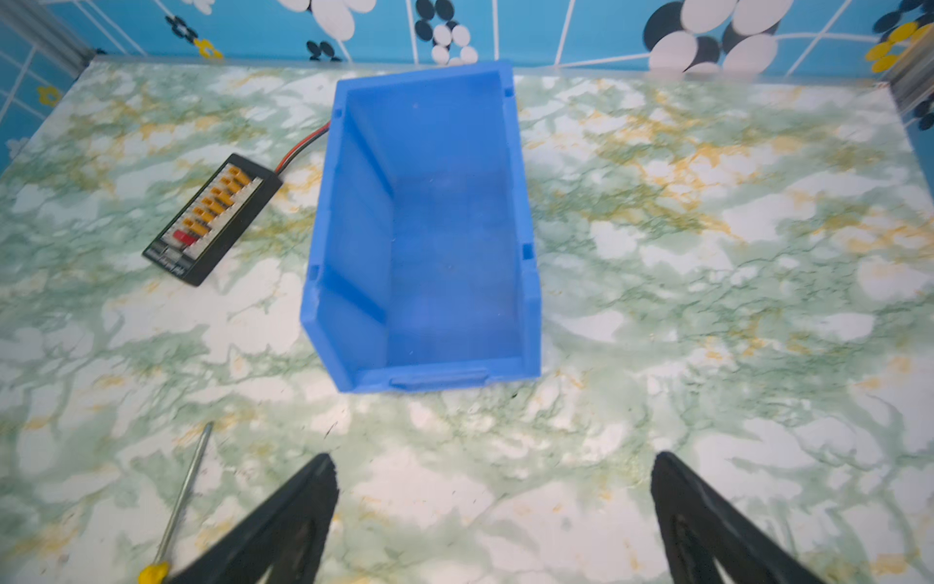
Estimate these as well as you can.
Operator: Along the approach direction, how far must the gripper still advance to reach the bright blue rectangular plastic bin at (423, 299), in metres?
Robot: 0.220 m
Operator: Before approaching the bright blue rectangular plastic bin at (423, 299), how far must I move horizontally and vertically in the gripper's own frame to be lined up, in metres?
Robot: 0.051 m left / 0.064 m down
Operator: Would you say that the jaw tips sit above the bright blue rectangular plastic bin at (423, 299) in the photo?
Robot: no
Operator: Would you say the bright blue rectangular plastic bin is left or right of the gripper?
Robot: left
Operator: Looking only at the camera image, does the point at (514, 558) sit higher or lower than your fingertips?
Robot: lower
